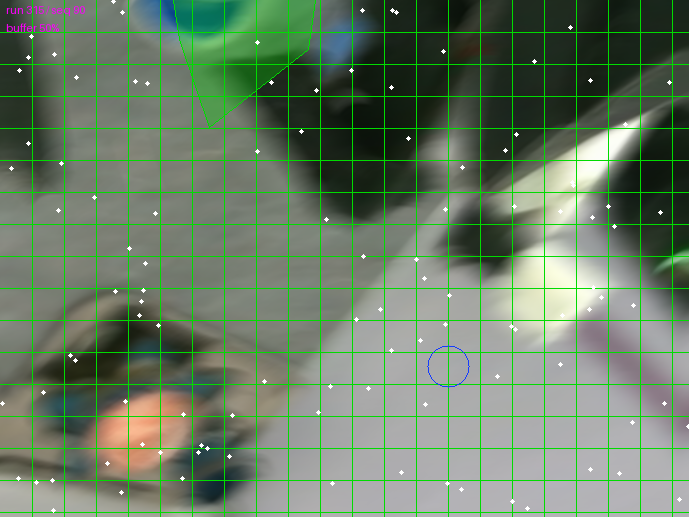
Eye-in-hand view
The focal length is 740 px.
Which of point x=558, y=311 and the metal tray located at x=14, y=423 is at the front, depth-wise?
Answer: point x=558, y=311
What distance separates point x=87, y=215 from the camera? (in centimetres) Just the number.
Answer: 65.6
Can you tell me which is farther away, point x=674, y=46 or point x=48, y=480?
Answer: point x=48, y=480
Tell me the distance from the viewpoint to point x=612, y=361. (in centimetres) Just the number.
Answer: 79.6
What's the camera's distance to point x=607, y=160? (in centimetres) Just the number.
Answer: 17.3
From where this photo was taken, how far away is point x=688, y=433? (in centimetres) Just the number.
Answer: 73.3
